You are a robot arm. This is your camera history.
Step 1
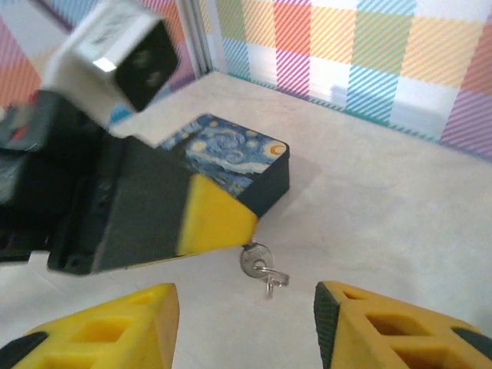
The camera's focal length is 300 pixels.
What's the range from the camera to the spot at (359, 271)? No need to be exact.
34 cm
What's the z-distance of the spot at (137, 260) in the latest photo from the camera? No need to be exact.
12 cm
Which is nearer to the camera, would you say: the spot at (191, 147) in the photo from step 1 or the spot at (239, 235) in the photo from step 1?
the spot at (239, 235) in the photo from step 1
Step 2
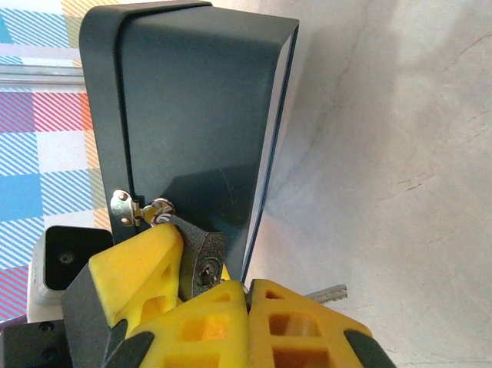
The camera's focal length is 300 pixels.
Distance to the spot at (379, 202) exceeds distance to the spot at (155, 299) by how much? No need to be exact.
6 cm
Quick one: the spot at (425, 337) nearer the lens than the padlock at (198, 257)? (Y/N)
N
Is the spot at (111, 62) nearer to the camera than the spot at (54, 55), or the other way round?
the spot at (111, 62)
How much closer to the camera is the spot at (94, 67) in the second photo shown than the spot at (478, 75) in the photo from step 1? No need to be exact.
29 cm
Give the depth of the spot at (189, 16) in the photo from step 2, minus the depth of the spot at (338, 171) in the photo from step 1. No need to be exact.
-33 cm
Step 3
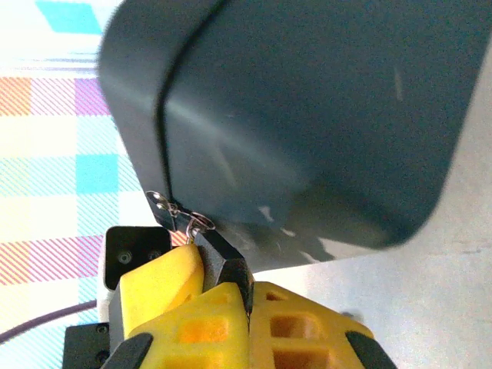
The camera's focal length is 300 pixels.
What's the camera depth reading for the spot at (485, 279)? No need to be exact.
12 cm
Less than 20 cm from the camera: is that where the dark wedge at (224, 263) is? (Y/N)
Y
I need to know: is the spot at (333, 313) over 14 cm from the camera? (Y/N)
N
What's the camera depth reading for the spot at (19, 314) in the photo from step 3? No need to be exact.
59 cm
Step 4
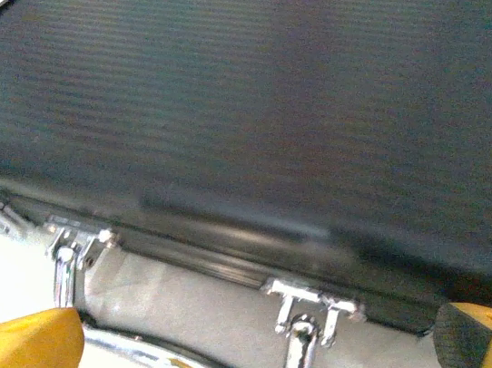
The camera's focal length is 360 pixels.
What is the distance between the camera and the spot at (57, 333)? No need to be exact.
8 cm
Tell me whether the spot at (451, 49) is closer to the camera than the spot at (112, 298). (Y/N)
Y
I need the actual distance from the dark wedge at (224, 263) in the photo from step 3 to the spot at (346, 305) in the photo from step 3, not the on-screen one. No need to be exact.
17 cm
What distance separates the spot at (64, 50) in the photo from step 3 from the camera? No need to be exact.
65 cm
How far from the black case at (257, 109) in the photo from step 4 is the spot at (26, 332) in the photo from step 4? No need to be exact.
9 cm
